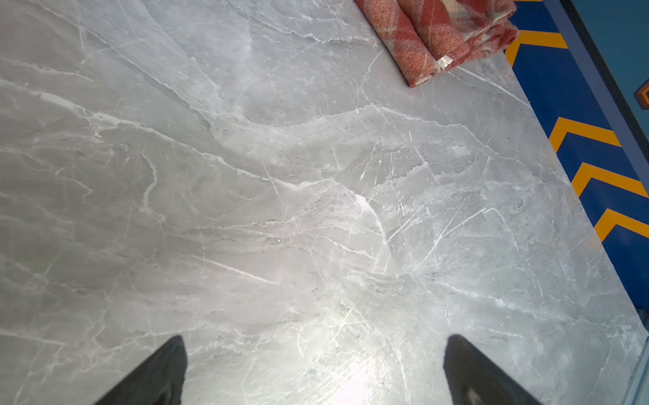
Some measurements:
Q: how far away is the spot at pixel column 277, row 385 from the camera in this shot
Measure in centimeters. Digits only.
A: 18.9
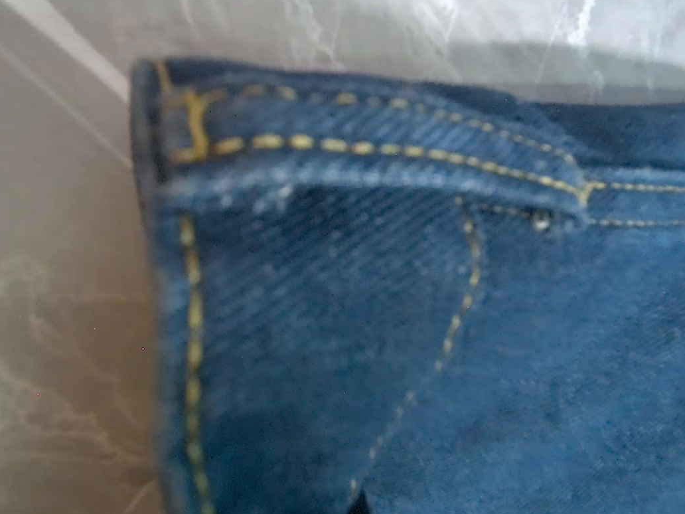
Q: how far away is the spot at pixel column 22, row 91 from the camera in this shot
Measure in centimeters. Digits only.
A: 7.0
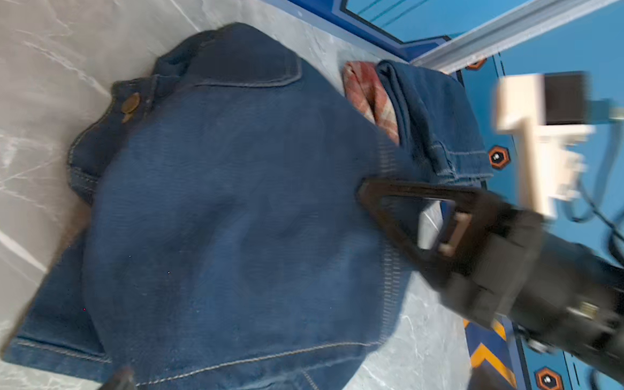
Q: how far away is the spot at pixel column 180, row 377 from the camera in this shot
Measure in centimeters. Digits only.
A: 20.5
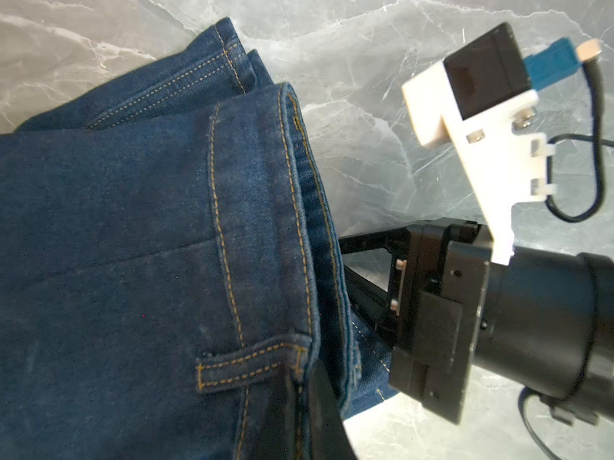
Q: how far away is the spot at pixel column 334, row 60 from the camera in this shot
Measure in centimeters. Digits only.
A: 20.3
